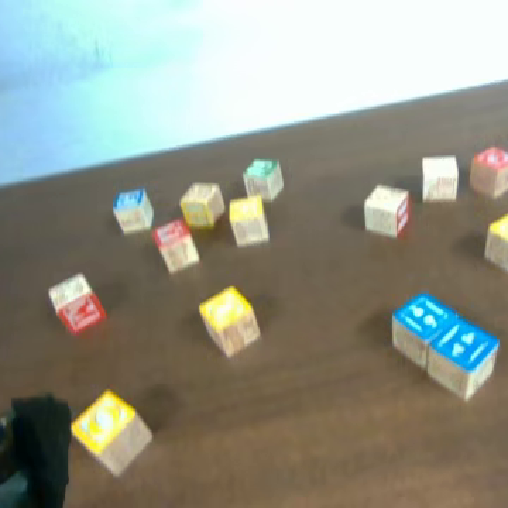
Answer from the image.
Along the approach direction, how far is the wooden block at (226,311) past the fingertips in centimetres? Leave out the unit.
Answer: 20.7
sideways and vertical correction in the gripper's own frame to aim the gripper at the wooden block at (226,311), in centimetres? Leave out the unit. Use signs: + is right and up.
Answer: [-4.9, -10.9]
